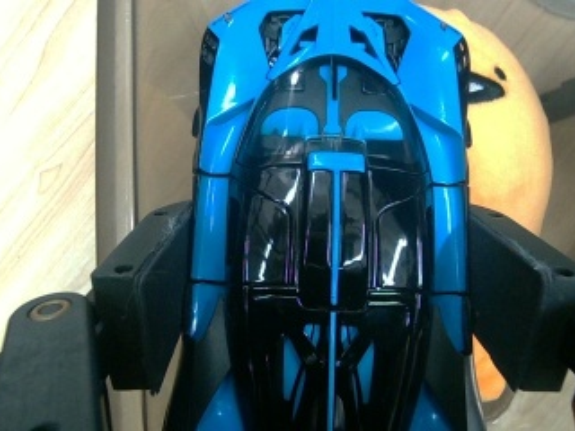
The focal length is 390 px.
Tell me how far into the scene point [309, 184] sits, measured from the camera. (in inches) 2.9 inches.
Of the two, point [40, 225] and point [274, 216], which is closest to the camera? Point [274, 216].
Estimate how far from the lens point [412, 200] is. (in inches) 3.1 inches.
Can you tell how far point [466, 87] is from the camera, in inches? 3.4 inches.
